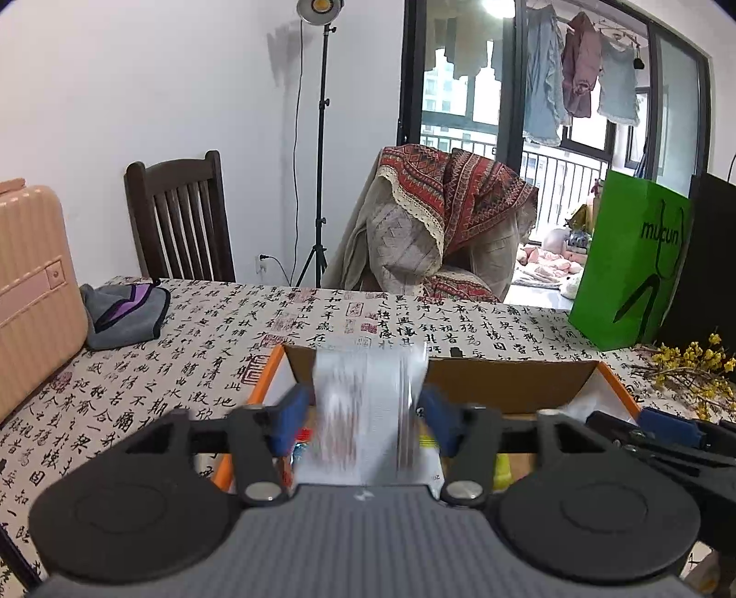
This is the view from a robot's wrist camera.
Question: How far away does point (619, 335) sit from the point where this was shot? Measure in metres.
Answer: 0.429 metres.

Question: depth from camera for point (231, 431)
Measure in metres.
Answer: 0.082 metres.

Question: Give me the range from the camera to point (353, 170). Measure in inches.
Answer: 61.7 inches.

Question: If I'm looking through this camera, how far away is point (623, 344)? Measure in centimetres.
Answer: 44.0 centimetres.

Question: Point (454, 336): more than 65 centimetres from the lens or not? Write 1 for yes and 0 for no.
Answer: 0

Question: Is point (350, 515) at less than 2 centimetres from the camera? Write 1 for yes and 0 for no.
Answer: 0

